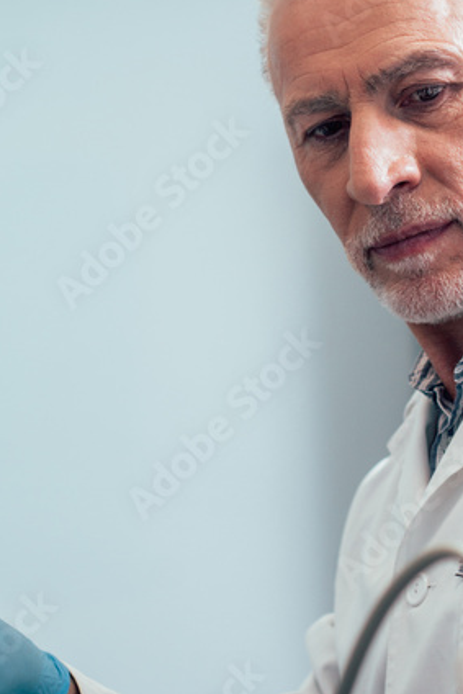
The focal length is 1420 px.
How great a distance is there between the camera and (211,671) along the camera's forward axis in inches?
103

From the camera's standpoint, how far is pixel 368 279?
4.15 feet

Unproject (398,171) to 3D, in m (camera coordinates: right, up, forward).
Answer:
(0.14, 0.15, 1.20)

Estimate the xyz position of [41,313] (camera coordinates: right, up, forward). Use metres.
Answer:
(-0.35, 0.06, 2.62)

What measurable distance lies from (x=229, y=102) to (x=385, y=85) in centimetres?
153

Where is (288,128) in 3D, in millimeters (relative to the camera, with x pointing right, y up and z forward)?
(54, 205, 1323)

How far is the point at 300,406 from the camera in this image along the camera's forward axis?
8.86 ft

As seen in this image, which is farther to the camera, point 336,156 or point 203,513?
point 203,513

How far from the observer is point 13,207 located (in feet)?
8.61

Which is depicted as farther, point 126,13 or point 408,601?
point 126,13

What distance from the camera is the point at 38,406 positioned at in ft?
8.55

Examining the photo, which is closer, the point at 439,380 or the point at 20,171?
the point at 439,380

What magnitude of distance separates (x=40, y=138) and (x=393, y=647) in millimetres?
1710

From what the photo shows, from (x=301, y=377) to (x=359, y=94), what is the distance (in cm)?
152

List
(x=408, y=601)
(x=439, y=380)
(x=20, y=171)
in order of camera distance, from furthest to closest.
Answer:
(x=20, y=171) → (x=439, y=380) → (x=408, y=601)

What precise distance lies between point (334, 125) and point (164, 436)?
143 cm

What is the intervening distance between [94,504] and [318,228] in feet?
2.19

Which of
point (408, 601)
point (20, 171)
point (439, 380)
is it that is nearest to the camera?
point (408, 601)

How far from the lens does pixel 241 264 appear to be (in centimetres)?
270

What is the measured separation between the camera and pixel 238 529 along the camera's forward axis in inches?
105

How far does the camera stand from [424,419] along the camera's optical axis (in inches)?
53.1

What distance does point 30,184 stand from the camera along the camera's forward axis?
8.64ft

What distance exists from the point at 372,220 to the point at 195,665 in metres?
1.56
